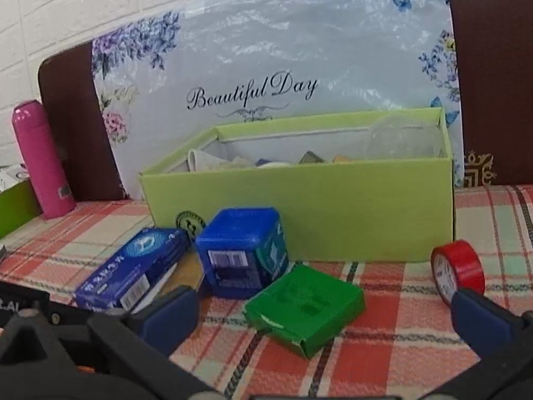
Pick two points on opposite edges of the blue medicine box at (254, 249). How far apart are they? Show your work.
Real size ≈ 6.8 cm
Edge pixels: (201, 260), (285, 244)
Apparent size = √((285 − 201)² + (260 − 244)²) = 86 px
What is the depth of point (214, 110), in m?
0.48
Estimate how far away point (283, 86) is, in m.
0.45
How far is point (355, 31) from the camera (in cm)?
40.4
